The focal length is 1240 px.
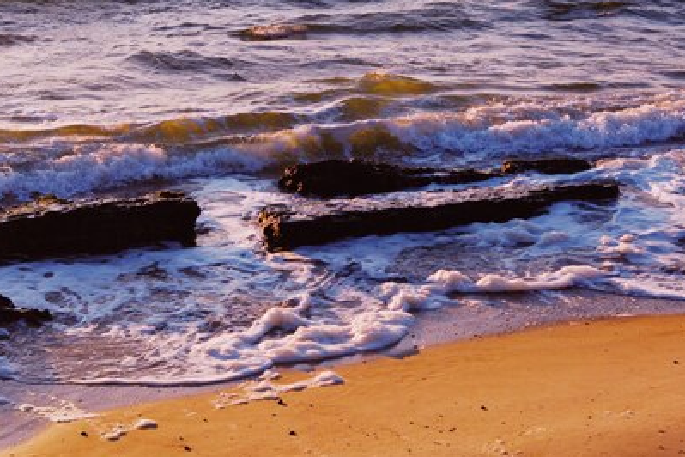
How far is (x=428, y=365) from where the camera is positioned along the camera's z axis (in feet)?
22.1

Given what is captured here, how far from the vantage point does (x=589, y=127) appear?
449 inches

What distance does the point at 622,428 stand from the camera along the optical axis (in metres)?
5.64

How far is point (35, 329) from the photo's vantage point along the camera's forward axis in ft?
23.8

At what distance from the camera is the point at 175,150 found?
1071 cm

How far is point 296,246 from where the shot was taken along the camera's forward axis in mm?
8503

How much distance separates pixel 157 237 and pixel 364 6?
26.9ft

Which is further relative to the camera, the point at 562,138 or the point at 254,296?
the point at 562,138

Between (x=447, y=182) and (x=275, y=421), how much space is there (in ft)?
13.5

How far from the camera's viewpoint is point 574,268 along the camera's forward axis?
8137 mm

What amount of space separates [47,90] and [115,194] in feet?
8.61

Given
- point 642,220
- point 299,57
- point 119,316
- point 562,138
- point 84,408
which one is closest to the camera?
point 84,408

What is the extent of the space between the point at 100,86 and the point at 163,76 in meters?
0.74

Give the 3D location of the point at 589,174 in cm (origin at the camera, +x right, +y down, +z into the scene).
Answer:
(204, -45, 1018)

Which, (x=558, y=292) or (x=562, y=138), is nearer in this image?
(x=558, y=292)

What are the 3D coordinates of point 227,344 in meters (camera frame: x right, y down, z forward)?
(-0.64, 0.65, 7.01)

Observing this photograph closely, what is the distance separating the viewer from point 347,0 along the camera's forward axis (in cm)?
1627

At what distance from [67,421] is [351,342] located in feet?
5.53

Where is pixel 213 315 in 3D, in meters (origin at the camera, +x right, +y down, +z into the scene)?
(-0.77, 0.52, 7.48)

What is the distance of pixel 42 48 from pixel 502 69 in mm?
5119

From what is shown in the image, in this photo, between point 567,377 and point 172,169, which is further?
point 172,169

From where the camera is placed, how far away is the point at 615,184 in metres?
9.67

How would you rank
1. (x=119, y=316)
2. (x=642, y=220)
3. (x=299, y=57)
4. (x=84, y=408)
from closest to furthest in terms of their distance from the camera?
1. (x=84, y=408)
2. (x=119, y=316)
3. (x=642, y=220)
4. (x=299, y=57)
